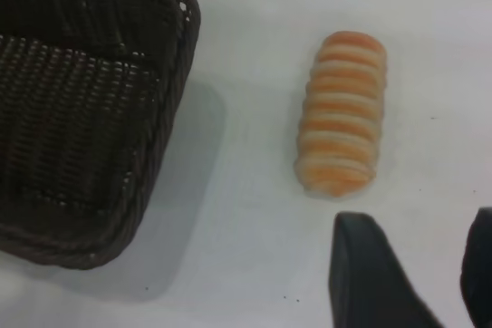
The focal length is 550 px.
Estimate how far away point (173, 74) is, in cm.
40.6
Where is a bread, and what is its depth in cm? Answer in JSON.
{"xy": [340, 126], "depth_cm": 43.1}
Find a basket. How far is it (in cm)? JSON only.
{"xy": [52, 56], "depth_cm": 51.4}
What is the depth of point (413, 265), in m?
0.42
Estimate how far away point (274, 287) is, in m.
0.42
